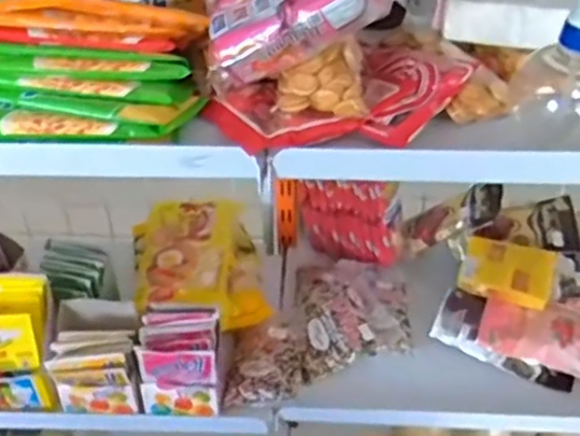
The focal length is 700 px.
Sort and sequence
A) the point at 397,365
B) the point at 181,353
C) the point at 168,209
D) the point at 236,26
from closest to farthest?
1. the point at 236,26
2. the point at 181,353
3. the point at 397,365
4. the point at 168,209

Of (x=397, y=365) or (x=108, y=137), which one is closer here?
(x=108, y=137)

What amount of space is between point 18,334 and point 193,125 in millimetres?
320

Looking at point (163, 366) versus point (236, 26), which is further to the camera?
point (163, 366)

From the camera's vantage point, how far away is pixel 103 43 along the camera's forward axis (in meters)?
0.582

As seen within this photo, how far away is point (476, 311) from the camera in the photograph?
34.22 inches

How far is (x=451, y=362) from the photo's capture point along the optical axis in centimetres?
83.8

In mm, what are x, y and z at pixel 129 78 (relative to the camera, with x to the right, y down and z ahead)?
(-135, -118, 580)

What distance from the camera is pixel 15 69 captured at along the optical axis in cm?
56.4

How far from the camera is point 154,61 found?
0.590 meters

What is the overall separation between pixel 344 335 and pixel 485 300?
0.604 ft

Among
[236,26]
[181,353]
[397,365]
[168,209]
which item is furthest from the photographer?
[168,209]

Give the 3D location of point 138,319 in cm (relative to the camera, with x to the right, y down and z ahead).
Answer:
(-16.2, 10.6, 76.1)

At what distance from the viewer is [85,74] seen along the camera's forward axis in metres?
0.573

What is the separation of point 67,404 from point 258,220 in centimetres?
36.0

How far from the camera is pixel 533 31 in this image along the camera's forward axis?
1.984 ft

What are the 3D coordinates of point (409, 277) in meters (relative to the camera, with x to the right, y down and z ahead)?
(0.161, 0.078, 0.951)

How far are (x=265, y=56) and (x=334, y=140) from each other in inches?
3.43

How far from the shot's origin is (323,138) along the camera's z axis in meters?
0.559

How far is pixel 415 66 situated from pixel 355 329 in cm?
34.7

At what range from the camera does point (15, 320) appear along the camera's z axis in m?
0.738

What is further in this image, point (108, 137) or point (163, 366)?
point (163, 366)

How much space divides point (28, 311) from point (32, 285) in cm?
2.7
